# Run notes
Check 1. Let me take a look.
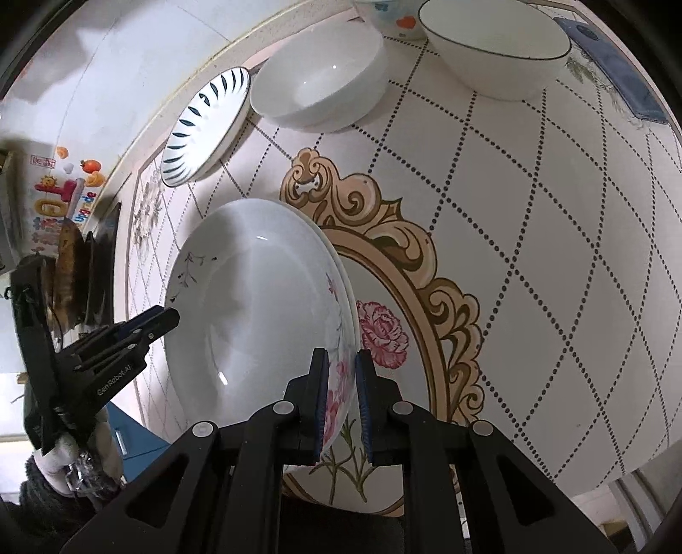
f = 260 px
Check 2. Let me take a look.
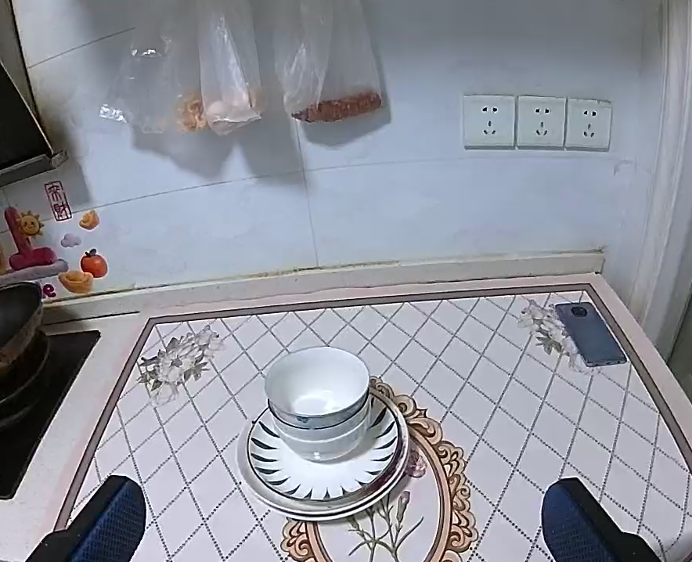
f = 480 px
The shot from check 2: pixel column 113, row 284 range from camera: 90.6cm
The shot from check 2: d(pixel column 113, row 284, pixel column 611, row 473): 92.6cm
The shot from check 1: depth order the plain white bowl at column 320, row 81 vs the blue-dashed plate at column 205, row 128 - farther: The blue-dashed plate
